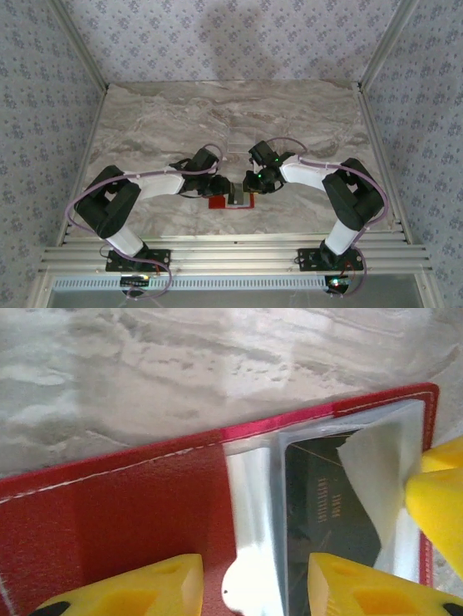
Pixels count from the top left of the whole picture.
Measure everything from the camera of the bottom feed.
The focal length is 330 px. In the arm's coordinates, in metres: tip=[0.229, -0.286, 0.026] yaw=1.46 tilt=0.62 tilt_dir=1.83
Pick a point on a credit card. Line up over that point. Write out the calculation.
Credit card: at (330, 515)
Spot straight below the gripper: (236, 554)
Error right in the picture: about 0.031 m
Error up in the picture: about 0.009 m
Picture right, in the arm's axes = (cos(yaw), sin(yaw)) = (cos(1.46), sin(1.46)) = (0.111, 0.994)
Picture up, in the arm's axes = (-sin(yaw), cos(yaw)) = (-0.994, 0.111)
Move = error right * picture right + error up * picture up = 0.031 * (0.111, 0.994) + 0.009 * (-0.994, 0.111) = (-0.006, 0.032) m
New position = tip + move = (0.229, -0.286) + (-0.006, 0.032) = (0.223, -0.254) m
Distance to move = sqrt((-0.006)^2 + 0.032^2) = 0.033 m
Already lined up (within 0.02 m)? 0.033 >= 0.02, so no
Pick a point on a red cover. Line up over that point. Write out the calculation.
Red cover: at (107, 515)
Spot straight below the gripper: (236, 554)
Error right in the picture: about -0.035 m
Error up in the picture: about 0.021 m
Picture right, in the arm's axes = (cos(yaw), sin(yaw)) = (cos(1.46), sin(1.46)) = (0.111, 0.994)
Picture up, in the arm's axes = (-sin(yaw), cos(yaw)) = (-0.994, 0.111)
Move = error right * picture right + error up * picture up = -0.035 * (0.111, 0.994) + 0.021 * (-0.994, 0.111) = (-0.025, -0.032) m
New position = tip + move = (0.229, -0.286) + (-0.025, -0.032) = (0.204, -0.318) m
Distance to move = sqrt((-0.025)^2 + (-0.032)^2) = 0.041 m
Already lined up (within 0.02 m)? 0.041 >= 0.02, so no
